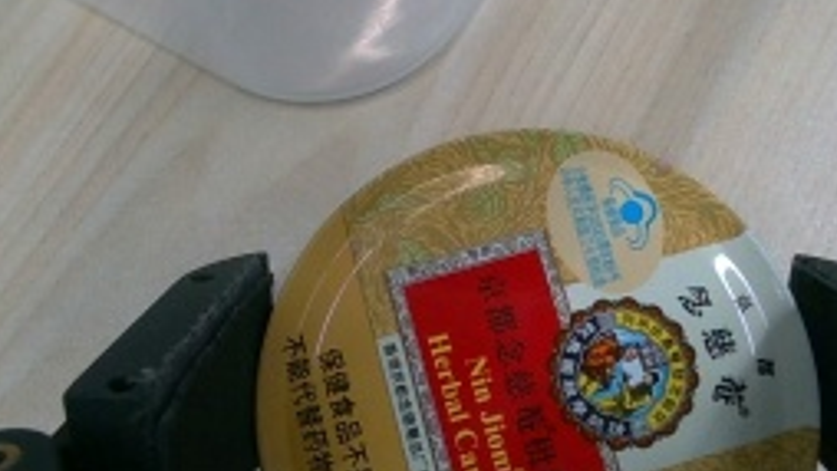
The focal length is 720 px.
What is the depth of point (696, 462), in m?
0.077
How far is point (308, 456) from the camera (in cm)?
7.8
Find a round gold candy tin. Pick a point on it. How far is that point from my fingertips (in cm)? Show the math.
Where the fingertips would meet: at (529, 294), depth ≈ 11.2 cm
Round gold candy tin: at (538, 393), depth ≈ 7.7 cm
Forward = object depth - fingertip depth = 7.7 - 11.2 = -3.5 cm
Right of the fingertips ≈ -0.2 cm
Down from the fingertips ≈ 0.9 cm
Total distance = √(forward² + right² + down²) = √((-3.5)² + (-0.2)² + 0.9²) = 3.6 cm
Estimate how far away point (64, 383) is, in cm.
11.4
